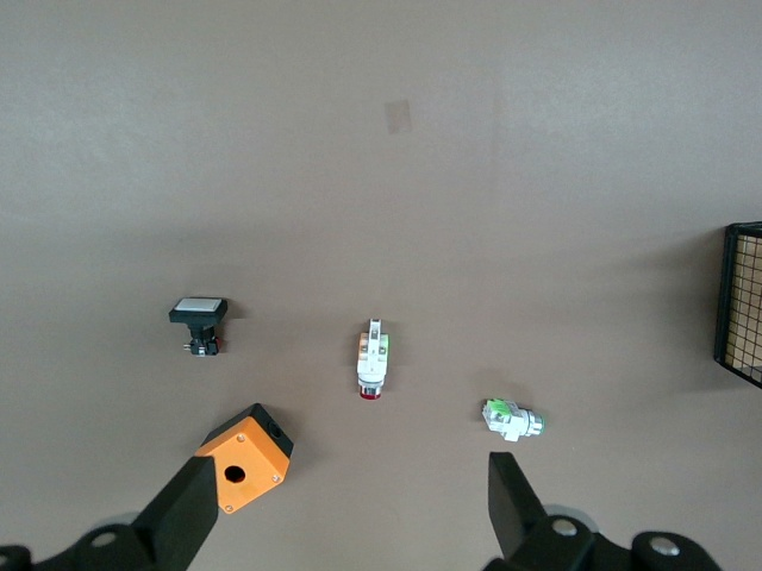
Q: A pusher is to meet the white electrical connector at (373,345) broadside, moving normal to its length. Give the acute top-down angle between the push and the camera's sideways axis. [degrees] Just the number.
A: 2
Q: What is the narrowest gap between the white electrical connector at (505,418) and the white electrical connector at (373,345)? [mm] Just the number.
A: 119
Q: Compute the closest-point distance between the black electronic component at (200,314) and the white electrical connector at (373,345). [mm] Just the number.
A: 140
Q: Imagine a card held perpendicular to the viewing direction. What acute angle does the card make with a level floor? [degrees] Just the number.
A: 15
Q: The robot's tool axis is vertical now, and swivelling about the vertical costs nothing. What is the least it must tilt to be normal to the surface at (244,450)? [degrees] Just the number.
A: 3
